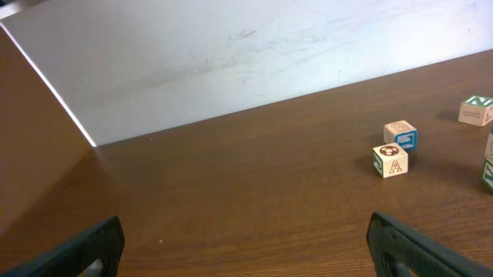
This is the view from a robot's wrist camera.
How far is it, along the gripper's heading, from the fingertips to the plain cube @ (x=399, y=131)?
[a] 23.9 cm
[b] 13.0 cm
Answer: [a] 23.9 cm
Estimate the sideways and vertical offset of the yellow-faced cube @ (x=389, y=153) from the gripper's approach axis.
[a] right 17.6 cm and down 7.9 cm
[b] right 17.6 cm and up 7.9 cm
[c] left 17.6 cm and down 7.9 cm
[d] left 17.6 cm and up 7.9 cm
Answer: [a] right 17.6 cm and down 7.9 cm
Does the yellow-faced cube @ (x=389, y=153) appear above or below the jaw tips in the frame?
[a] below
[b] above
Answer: [b] above
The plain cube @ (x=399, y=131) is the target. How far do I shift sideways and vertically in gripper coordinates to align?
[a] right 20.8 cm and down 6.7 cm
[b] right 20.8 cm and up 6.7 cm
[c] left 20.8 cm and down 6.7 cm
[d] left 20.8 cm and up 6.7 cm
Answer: [a] right 20.8 cm and down 6.7 cm
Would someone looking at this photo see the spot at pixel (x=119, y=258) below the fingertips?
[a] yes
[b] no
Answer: [a] yes
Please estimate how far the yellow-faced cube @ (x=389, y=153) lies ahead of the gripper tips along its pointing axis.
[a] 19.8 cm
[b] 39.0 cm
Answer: [a] 19.8 cm
